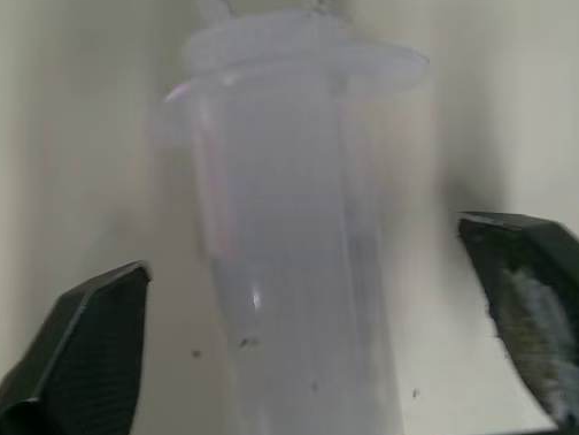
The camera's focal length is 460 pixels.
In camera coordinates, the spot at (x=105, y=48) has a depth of 116 mm.
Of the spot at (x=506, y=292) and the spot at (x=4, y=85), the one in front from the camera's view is the spot at (x=506, y=292).
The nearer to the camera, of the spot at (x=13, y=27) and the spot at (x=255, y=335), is the spot at (x=255, y=335).
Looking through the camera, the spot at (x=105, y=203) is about 115 mm away.
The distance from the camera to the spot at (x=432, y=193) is 110 mm.
